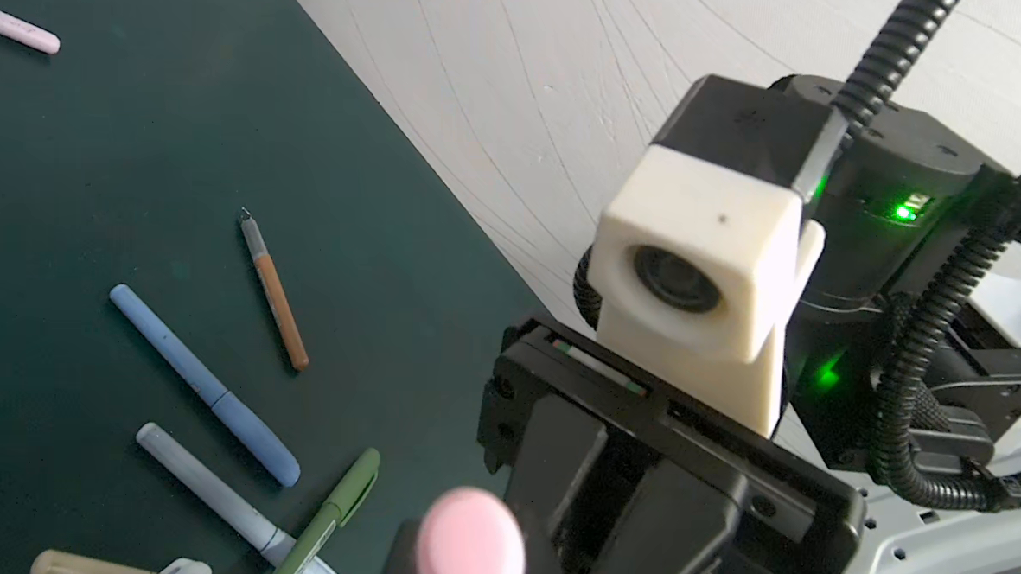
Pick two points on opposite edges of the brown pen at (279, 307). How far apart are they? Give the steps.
Physical size ≈ 12.3 cm
Edge pixels: (243, 208), (302, 369)
Size in pixels = sqrt((302 - 243)^2 + (369 - 208)^2) = 171 px
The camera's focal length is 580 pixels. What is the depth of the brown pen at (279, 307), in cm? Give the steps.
Distance from the camera = focal length * physical size / size in pixels = 580 * 12.3 / 171 = 41.7 cm
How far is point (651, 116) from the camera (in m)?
0.644
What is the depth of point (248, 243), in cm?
40.9
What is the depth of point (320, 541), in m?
0.289
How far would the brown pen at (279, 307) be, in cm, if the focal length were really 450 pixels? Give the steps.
Distance from the camera = focal length * physical size / size in pixels = 450 * 12.3 / 171 = 32.4 cm
